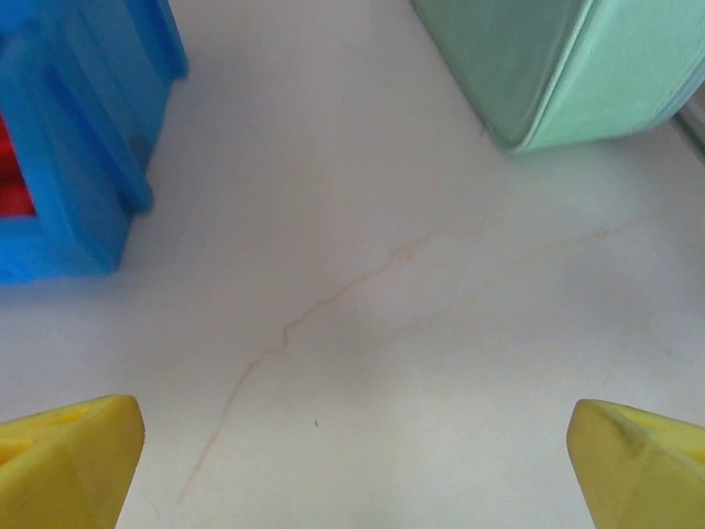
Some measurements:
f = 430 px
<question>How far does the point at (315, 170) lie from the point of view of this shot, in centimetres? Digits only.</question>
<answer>28.0</answer>
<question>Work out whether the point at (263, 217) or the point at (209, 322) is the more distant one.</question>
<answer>point at (263, 217)</answer>
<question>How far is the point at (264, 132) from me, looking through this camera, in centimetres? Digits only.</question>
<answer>30.1</answer>
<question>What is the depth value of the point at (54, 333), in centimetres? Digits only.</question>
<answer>22.3</answer>
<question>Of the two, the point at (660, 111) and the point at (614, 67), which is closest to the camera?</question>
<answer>point at (614, 67)</answer>
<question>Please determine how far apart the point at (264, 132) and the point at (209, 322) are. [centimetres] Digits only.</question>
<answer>14.5</answer>
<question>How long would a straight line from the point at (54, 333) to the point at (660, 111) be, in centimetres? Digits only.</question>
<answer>36.2</answer>
